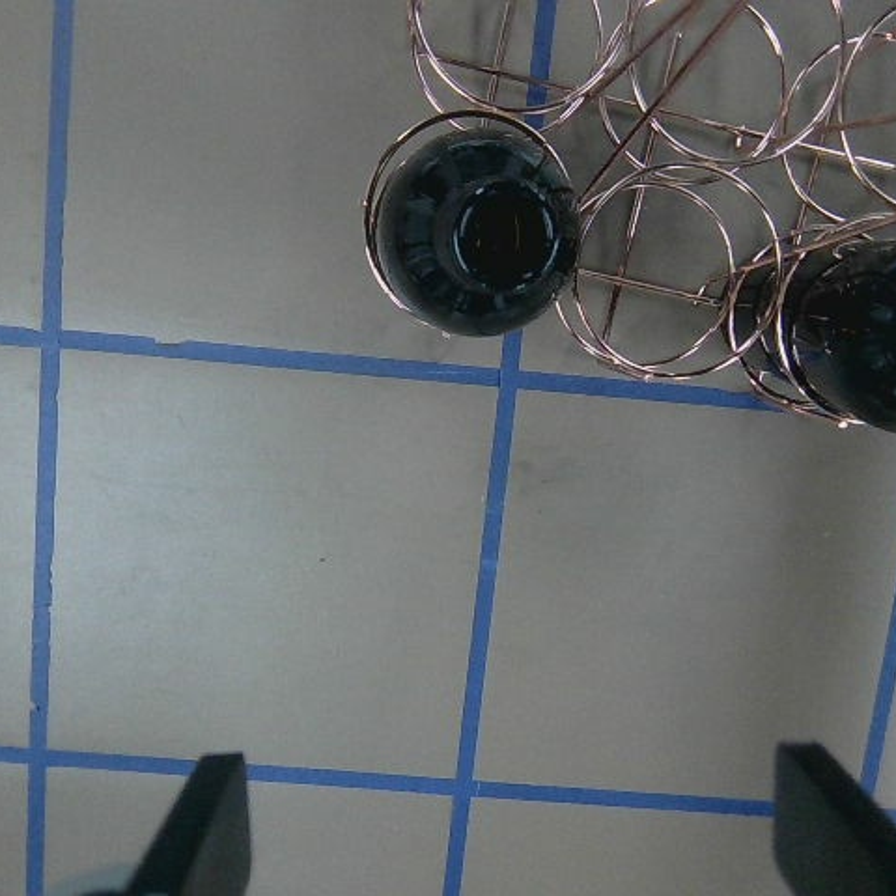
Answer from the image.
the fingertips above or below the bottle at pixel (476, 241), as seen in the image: Below.
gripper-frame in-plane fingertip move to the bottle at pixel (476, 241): Left 0.4 centimetres, then up 10.3 centimetres.
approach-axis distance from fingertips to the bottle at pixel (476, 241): 5.1 centimetres.
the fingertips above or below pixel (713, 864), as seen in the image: Above.
